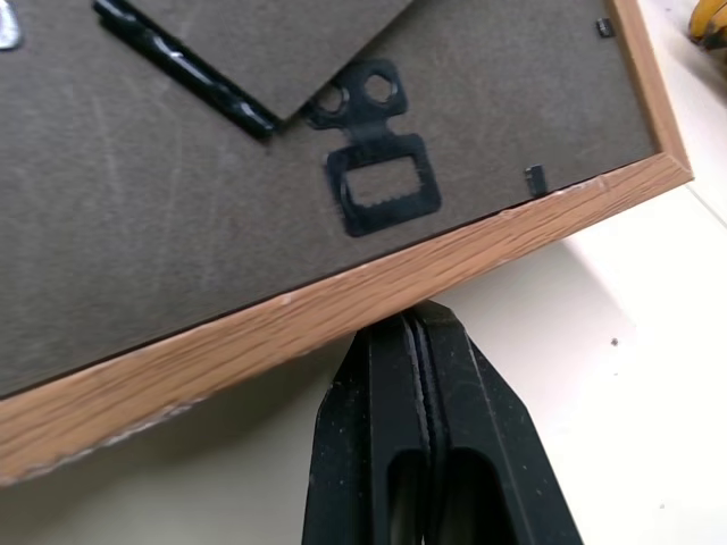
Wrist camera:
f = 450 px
Operator: I need to know which is nearer the camera, the dark back panel at <227, 172> or pixel <543, 132>.
Robot: The dark back panel at <227, 172>
Operator: Depth of pixel <225, 337> from the viewer? Measure in meters.
Robot: ~0.066 m
Operator: If I'm looking through this camera, how far away is pixel <113, 318>? Measure in meters.
Robot: ~0.065 m
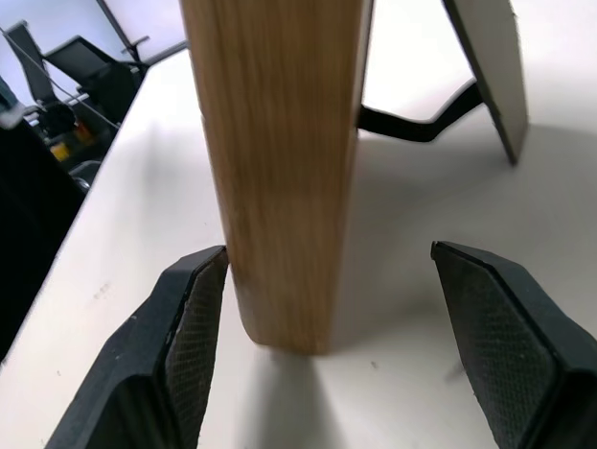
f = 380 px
Operator: I need to know which is nearer the camera, pixel <262, 59> or pixel <252, 303>.
Robot: Pixel <262, 59>
Operator: Depth of pixel <453, 286> from the viewer? Measure in meters.
Robot: ~0.090 m
Operator: If I'm looking through this camera, how far away is pixel <329, 47>? Measure in meters.
Robot: ~0.064 m
